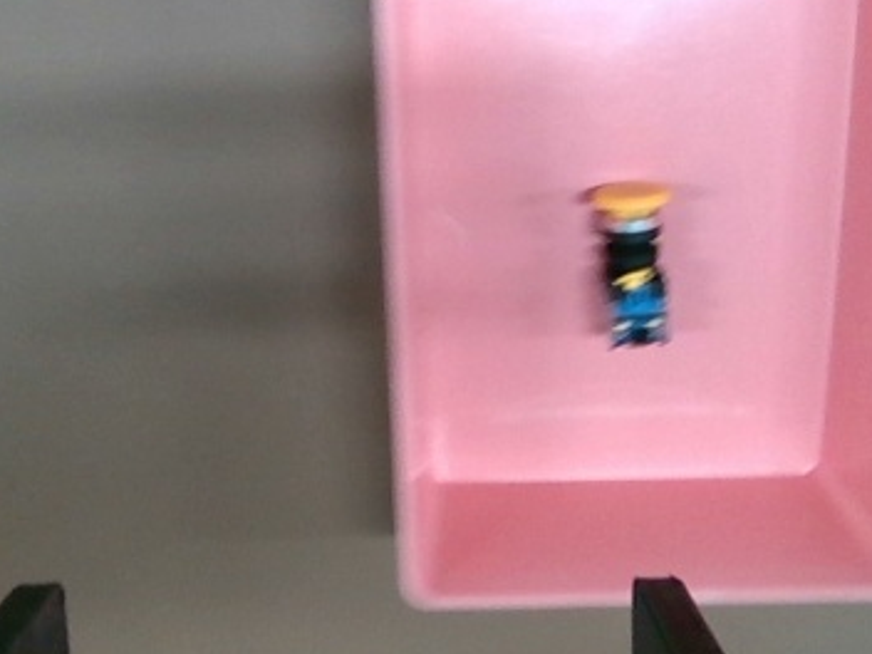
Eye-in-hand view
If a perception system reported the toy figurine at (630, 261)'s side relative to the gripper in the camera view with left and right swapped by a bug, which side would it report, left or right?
left
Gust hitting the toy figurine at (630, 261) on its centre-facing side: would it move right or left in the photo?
right
